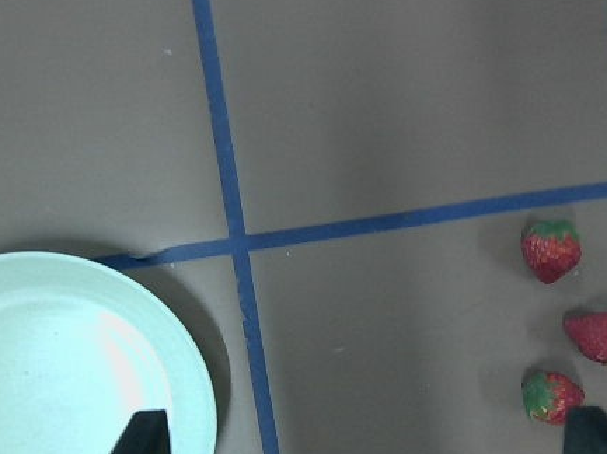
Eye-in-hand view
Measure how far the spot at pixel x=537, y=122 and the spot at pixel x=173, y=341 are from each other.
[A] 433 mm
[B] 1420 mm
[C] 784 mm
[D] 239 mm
[D]
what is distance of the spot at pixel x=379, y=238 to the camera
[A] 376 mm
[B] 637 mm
[A]
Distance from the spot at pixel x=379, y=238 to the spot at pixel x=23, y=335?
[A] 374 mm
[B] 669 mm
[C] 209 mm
[C]
